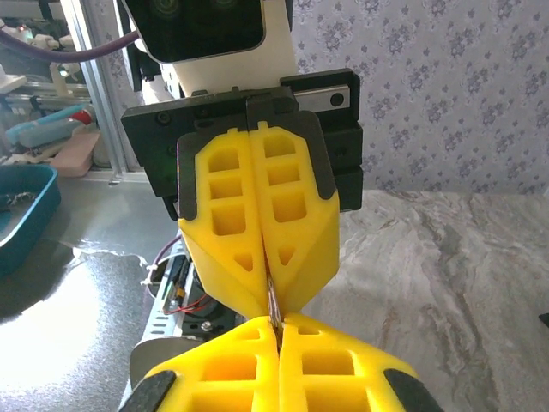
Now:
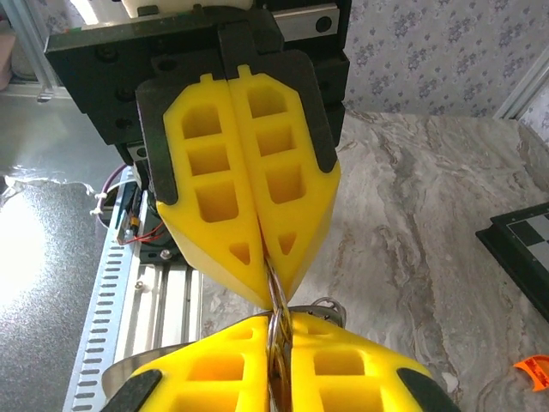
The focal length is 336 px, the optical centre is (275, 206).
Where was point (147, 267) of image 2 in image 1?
[188, 338]
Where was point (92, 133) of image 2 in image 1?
[150, 211]
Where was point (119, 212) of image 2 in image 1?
[167, 283]
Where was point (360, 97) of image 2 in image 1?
[400, 177]
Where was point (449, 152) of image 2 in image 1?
[498, 229]
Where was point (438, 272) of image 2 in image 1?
[499, 360]
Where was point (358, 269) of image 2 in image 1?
[405, 352]
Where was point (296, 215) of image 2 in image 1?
moved
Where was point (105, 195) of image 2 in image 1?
[155, 266]
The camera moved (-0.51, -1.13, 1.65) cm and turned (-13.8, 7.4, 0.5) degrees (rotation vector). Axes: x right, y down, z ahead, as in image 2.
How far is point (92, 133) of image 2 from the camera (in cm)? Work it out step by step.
Match in image 1: (150, 211)
Lens distortion: small
Without the rotation = (150, 211) rotated by (13.8, -7.4, -0.5) degrees = (93, 128)
Disparity in y = 128 - 133 = -5 px, too small to triangulate
Depth ≈ 56.9 cm
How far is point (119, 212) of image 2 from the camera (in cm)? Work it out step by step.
Match in image 1: (167, 283)
Lens distortion: small
Without the rotation = (167, 283) rotated by (13.8, -7.4, -0.5) degrees = (121, 204)
Disparity in y = 204 - 212 = -8 px, too small to triangulate
Depth ≈ 48.2 cm
